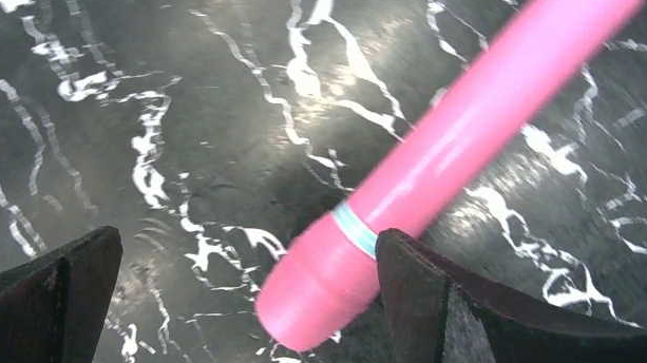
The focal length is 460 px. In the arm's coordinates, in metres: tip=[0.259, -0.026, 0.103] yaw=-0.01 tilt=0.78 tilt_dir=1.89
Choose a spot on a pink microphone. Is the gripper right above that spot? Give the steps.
Pink microphone: pixel (320, 286)
Where the gripper would land: (307, 191)
Offset right in the image ≈ 0.016 m
Offset up in the image ≈ -0.031 m
Image right, in the arm's axes = (cos(yaw), sin(yaw)) = (cos(-0.01), sin(-0.01)) = (1.000, -0.010)
Image up, in the arm's axes = (-sin(yaw), cos(yaw)) = (0.010, 1.000)
Move = offset right * image right + offset up * image up = 0.016 * (1.000, -0.010) + (-0.031) * (0.010, 1.000) = (0.016, -0.031) m
New position = tip + move = (0.259, -0.026) + (0.016, -0.031) = (0.275, -0.057) m
Distance to move = sqrt(0.016^2 + (-0.031)^2) = 0.035 m
Lined up (within 0.02 m)? 0.035 >= 0.02, so no
